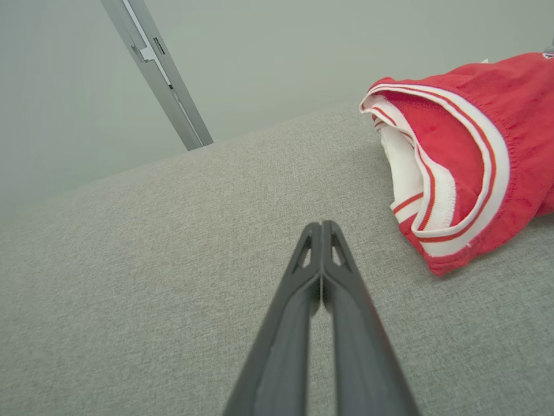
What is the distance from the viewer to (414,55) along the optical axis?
675 mm

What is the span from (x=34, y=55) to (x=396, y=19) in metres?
0.795

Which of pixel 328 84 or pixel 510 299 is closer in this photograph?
pixel 510 299

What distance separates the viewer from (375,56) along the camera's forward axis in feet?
2.214

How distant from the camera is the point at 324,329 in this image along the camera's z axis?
0.566 ft

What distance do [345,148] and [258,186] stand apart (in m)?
0.105

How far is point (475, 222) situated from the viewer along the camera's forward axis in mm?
159

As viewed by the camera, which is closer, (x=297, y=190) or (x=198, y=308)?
(x=198, y=308)

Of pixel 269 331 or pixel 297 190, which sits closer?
pixel 269 331

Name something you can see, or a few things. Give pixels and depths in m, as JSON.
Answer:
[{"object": "red garment", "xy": [519, 151], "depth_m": 0.168}]

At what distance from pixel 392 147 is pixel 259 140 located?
0.706ft

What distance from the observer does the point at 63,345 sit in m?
0.225

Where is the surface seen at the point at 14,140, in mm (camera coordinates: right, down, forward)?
(-644, -168, 754)

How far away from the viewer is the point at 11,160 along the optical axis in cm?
78.9

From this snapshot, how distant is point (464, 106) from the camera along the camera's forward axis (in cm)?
19.1

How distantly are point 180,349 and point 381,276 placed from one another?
140mm

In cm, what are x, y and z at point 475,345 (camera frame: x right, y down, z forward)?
(10.5, 7.3, 13.9)

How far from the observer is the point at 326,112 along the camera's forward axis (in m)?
0.415
